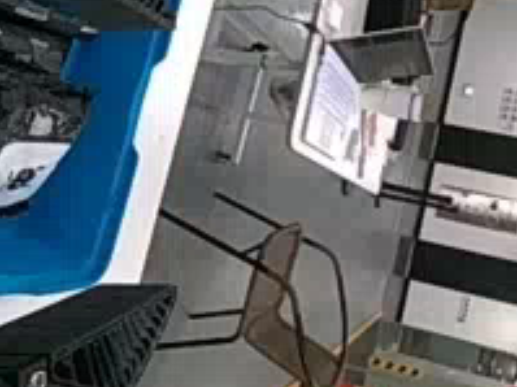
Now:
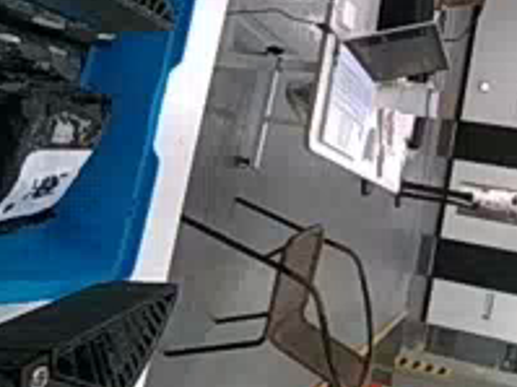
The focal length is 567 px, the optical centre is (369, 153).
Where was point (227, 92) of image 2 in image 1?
[210, 87]
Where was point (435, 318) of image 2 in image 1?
[410, 319]
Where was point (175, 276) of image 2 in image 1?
[150, 271]
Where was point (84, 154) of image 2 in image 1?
[62, 148]
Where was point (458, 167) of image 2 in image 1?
[439, 170]
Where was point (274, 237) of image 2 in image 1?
[251, 234]
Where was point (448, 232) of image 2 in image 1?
[426, 234]
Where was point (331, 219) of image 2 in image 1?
[310, 218]
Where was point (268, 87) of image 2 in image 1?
[252, 83]
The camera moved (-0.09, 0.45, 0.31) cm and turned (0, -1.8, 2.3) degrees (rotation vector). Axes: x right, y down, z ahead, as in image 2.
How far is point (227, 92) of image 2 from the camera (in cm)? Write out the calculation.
Match in image 1: (210, 87)
Lens distortion: small
Corrected for the turn = (210, 87) rotated by (0, 1.8, -2.3) degrees = (227, 94)
Disparity in y = 94 − 92 = 2 px, too small to triangulate
Estimated depth ≈ 229.2 cm
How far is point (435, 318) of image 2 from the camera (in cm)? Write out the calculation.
Match in image 1: (410, 319)
Lens distortion: small
Corrected for the turn = (410, 319) rotated by (0, 1.8, -2.3) degrees = (435, 317)
Disparity in y = 317 − 318 = -1 px, too small to triangulate
Estimated depth ≈ 960.4 cm
